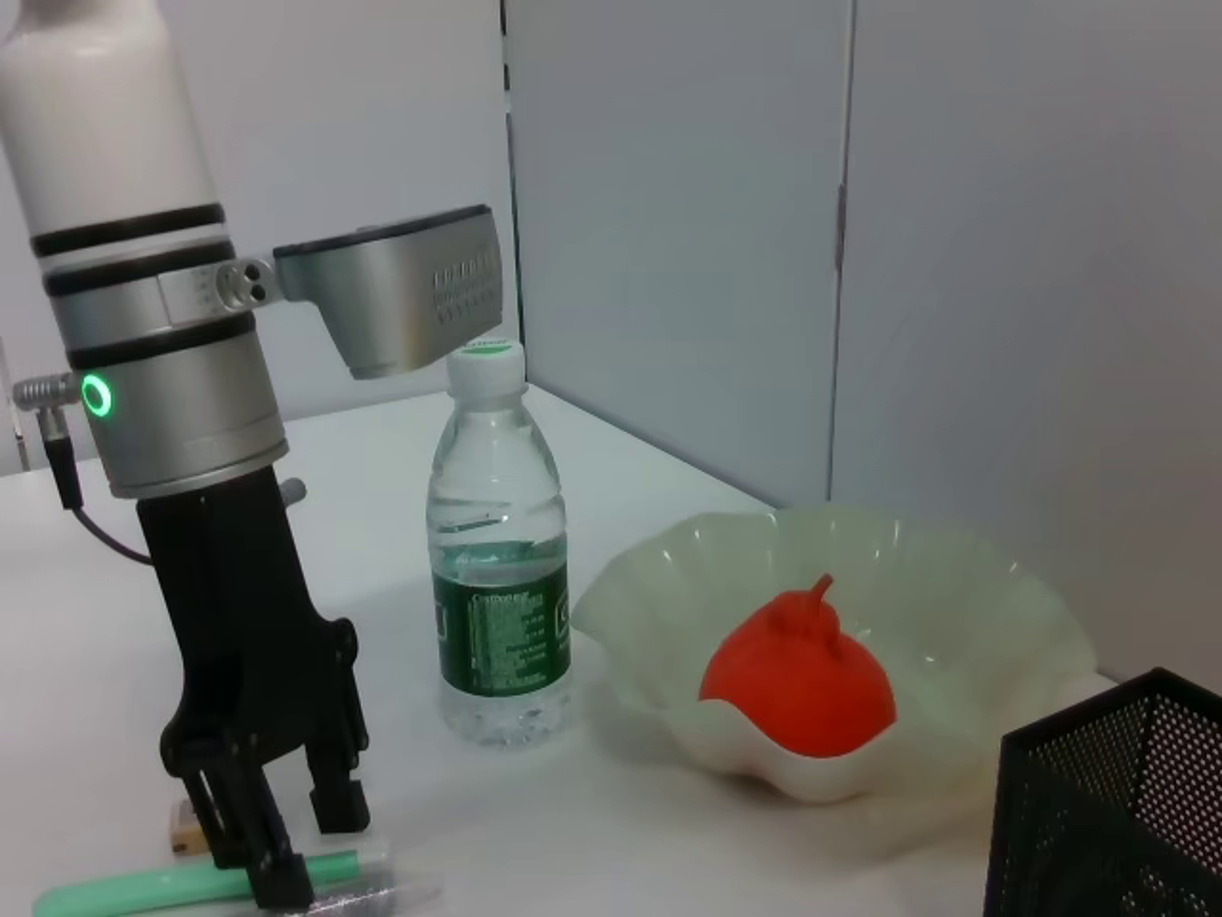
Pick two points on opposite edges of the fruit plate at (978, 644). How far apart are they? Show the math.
True span ≈ 20.2 cm
Edges: (609, 670), (1083, 634)
Span in the image = √((1083 - 609)² + (670 - 634)²) = 475 px
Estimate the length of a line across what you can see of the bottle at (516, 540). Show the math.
True span ≈ 5.8 cm
Edges: (430, 546), (565, 538)
Span in the image = √((565 - 430)² + (546 - 538)²) = 135 px
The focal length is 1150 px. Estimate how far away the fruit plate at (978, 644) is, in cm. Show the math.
Depth = focal length × true span / span in the image = 1150 × 20.2 / 475 = 48.9 cm
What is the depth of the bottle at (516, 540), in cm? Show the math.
Depth = focal length × true span / span in the image = 1150 × 5.8 / 135 = 49.4 cm
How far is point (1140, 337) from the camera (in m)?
0.51
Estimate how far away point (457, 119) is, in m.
0.94
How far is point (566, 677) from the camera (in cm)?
52.0
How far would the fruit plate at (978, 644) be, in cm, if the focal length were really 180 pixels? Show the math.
Depth = focal length × true span / span in the image = 180 × 20.2 / 475 = 7.7 cm
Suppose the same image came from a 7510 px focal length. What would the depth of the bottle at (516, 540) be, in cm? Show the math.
Depth = focal length × true span / span in the image = 7510 × 5.8 / 135 = 322.7 cm
